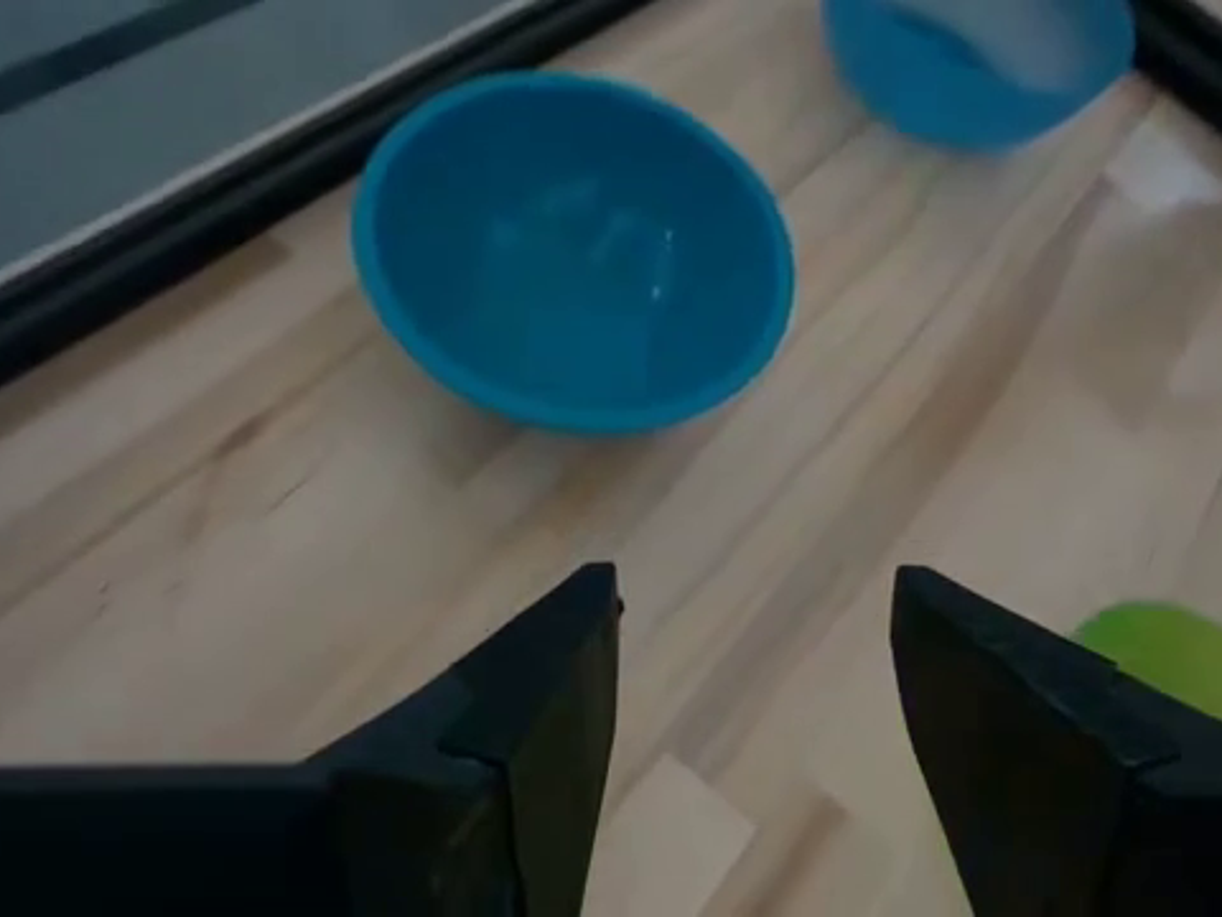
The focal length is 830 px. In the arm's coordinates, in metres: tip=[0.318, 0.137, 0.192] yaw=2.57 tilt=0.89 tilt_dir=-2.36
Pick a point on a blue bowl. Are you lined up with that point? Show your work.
Blue bowl: pixel (579, 243)
Where the gripper would land if lowered vertically: (583, 799)
Error right in the image ≈ -0.021 m
Error up in the image ≈ 0.211 m
Image right, in the arm's axes = (cos(yaw), sin(yaw)) = (cos(2.57), sin(2.57)) = (-0.841, 0.541)
Image up, in the arm's axes = (-sin(yaw), cos(yaw)) = (-0.541, -0.841)
Move = error right × image right + error up × image up = -0.021 × (-0.841, 0.541) + 0.211 × (-0.541, -0.841) = (-0.096, -0.189) m
New position = tip + move = (0.318, 0.137) + (-0.096, -0.189) = (0.222, -0.052) m
Distance to move = √((-0.096)² + (-0.189)²) = 0.212 m
Lined up (within 0.02 m)? 0.212 ≥ 0.02, so no
